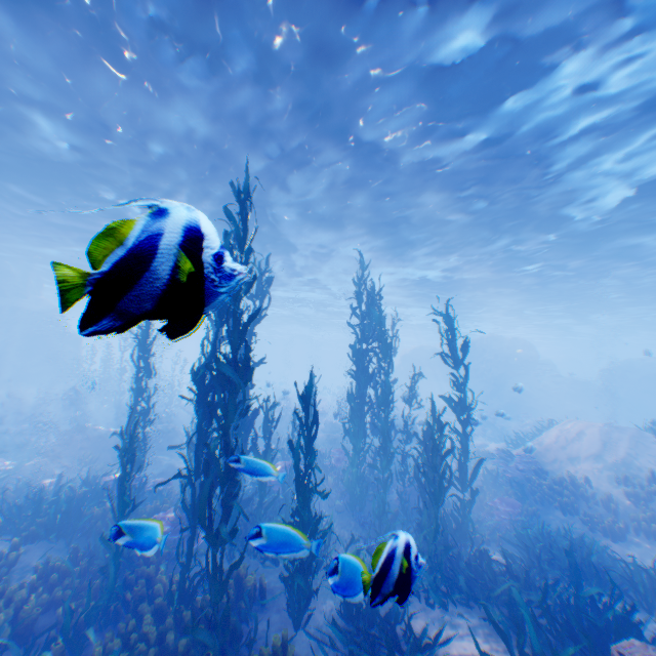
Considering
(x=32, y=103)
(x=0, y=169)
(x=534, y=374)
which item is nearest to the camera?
(x=32, y=103)

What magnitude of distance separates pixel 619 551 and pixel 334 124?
603 inches

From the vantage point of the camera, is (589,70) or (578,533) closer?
(589,70)

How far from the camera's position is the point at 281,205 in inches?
601

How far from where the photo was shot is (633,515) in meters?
10.1

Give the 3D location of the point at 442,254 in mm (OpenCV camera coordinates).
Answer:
(7072, -4535, 20297)

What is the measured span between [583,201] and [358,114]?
34.8ft

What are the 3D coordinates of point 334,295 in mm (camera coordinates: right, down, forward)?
(654, -3172, 32219)

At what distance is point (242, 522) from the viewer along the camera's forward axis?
9.38 m

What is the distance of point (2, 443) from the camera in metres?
17.7

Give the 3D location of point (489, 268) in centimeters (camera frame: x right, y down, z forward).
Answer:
(1095, -407, 2225)

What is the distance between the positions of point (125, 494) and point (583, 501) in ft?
47.0

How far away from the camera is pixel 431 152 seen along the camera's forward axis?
11.2 m

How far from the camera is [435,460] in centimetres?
779

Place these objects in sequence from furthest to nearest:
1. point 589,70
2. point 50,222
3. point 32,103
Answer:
1. point 50,222
2. point 32,103
3. point 589,70

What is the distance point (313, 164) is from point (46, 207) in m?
14.4

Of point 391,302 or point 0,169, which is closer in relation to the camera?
point 0,169

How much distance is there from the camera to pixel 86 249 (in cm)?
2253

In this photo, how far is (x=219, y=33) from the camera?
7.57 metres

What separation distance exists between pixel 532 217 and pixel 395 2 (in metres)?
11.8

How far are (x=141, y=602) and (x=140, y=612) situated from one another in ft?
0.81

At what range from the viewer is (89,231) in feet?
63.5
